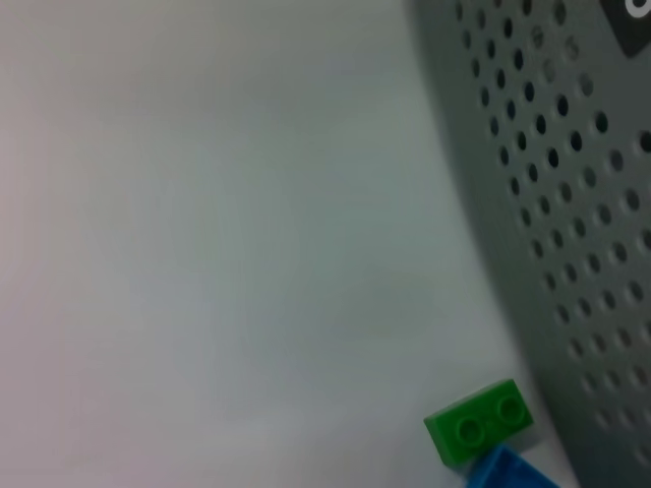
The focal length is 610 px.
The green block @ column 469, row 427 is how far from the blue block @ column 502, row 468?
0.018m
What is the longest dimension of the green block @ column 469, row 427?
0.032m
How wide is the green block @ column 469, row 427, so I know how far to open the claw?
0.017m
